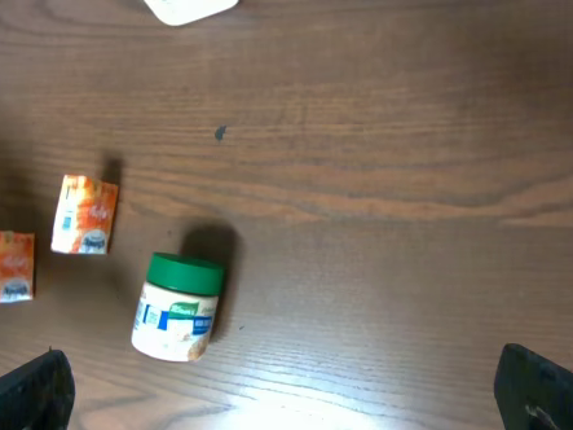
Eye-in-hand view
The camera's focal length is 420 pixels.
Question: If the gripper moves right in the camera's view, relative to the green-lidded jar near 184,279 is it heading toward it or away from it? Answer in JSON.
Answer: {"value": "away from it"}

Question: Scanning the camera image from right to left, does the packet near 3,246 show up earlier than the gripper? Answer in JSON.
Answer: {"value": "no"}

Question: If the packet near 3,246 rolls and bumps the green-lidded jar near 184,279, does the green-lidded jar near 184,279 get pushed right or left as the camera sees it? Answer in JSON.
Answer: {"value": "right"}

